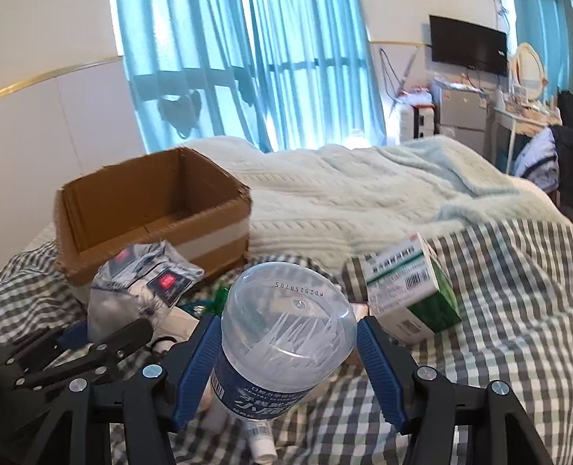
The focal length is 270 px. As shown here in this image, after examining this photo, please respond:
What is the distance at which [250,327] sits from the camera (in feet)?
0.352

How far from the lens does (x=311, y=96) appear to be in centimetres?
220.0

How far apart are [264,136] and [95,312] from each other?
6.978ft

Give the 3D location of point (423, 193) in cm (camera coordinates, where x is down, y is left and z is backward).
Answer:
(-8.6, -28.9, -52.1)

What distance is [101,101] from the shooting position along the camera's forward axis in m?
0.702

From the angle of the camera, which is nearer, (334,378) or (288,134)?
(334,378)

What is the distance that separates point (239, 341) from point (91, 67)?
1034 mm

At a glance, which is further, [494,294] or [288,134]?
[288,134]

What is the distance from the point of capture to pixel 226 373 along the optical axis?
0.113 m

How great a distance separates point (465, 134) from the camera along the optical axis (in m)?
1.595

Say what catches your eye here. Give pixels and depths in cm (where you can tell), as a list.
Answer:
- green medicine box [411, 290]: 22.7 cm
- checked bedsheet [488, 305]: 23.6 cm
- clear floss-pick jar [286, 331]

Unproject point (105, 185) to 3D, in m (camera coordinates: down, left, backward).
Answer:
(-0.088, 0.321, -0.398)

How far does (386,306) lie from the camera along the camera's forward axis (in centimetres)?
23.9

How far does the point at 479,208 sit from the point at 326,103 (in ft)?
7.078

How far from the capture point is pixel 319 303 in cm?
11.8

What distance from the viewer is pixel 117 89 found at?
2.490 feet

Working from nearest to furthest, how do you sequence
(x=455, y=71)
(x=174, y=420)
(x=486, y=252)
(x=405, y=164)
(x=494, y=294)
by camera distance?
(x=174, y=420) → (x=494, y=294) → (x=486, y=252) → (x=405, y=164) → (x=455, y=71)

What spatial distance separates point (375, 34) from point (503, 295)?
89.29 inches
